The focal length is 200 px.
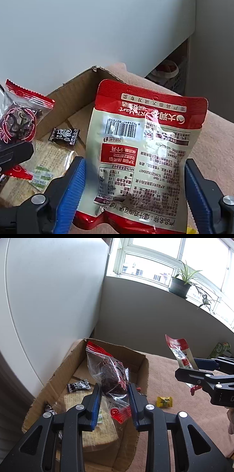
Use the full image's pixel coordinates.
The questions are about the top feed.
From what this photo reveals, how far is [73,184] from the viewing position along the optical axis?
9.4 cm

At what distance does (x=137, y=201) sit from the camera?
0.334ft

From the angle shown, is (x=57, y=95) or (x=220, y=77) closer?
(x=57, y=95)

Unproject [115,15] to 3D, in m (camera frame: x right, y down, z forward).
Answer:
(-0.006, -0.198, 0.347)

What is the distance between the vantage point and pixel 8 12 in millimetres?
207

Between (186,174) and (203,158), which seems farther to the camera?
(203,158)

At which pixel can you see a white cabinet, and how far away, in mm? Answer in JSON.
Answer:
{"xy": [67, 5], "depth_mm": 267}

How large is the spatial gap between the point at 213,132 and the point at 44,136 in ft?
0.85

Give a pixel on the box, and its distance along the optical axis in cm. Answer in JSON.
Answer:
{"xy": [80, 88], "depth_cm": 30.1}

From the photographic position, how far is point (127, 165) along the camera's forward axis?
0.357ft

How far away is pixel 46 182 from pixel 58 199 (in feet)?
0.52

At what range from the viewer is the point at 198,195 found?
82mm

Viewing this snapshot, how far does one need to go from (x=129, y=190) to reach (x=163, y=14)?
1.560 ft

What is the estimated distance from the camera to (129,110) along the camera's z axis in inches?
4.82

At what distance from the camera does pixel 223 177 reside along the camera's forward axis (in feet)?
0.70

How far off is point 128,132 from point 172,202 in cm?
4.9

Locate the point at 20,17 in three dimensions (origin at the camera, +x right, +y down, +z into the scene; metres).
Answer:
(-0.136, -0.135, 0.223)

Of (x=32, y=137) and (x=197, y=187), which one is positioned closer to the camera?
(x=197, y=187)

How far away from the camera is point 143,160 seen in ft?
0.36
